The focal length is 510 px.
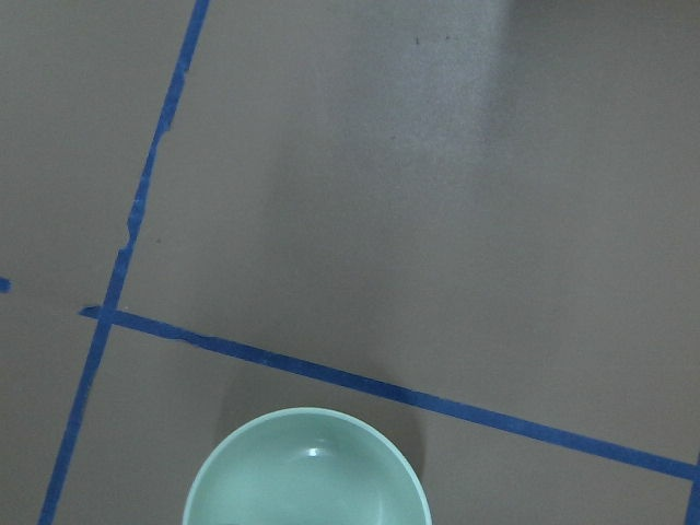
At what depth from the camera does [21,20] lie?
1.176ft

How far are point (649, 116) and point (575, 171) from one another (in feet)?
0.204

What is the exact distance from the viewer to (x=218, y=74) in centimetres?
35.0

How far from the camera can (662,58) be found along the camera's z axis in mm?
341

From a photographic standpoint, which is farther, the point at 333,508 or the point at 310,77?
the point at 310,77

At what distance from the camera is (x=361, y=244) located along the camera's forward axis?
0.336 metres

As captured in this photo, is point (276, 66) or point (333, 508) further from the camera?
point (276, 66)

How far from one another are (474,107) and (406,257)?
4.40 inches

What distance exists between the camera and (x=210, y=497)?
0.288m

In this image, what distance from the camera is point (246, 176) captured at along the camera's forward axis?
0.343 meters

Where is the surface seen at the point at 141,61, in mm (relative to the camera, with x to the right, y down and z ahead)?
(-146, -139, 353)

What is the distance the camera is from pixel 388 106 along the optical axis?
1.128 feet

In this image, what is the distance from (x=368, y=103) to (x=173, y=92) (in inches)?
5.31

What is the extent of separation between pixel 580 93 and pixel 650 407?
210 mm

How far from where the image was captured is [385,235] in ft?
1.103

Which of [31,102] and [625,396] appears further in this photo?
[31,102]

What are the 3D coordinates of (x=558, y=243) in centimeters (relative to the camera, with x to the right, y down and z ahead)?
(13.6, -1.1, 33.2)

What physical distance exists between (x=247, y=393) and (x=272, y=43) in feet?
0.783

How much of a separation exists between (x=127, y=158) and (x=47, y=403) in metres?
0.172

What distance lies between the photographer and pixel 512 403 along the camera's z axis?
32.5cm

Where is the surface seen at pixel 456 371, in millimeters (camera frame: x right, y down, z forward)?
(68, 72, 328)
